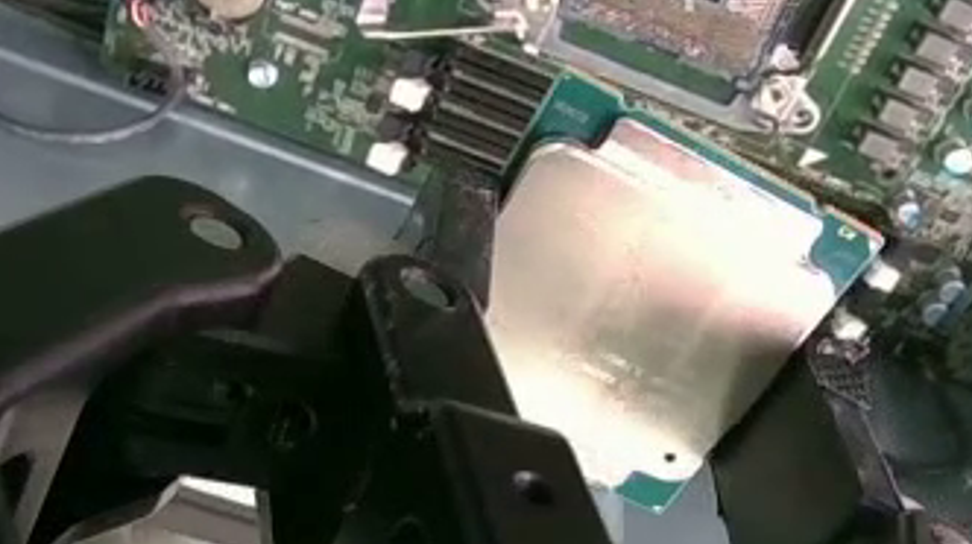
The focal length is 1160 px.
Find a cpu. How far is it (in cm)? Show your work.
Pixel: (654, 291)
Edge pixels: (495, 228), (771, 377)
Size in the image = sqrt((771 - 495)^2 + (377 - 228)^2) = 314 px
Physical size ≈ 4.1 cm
Distance from the camera = focal length * physical size / size in the image = 1160 * 4.1 / 314 = 15.1 cm
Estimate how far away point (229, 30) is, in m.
0.320
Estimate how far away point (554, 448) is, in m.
0.093
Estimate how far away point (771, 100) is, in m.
0.322
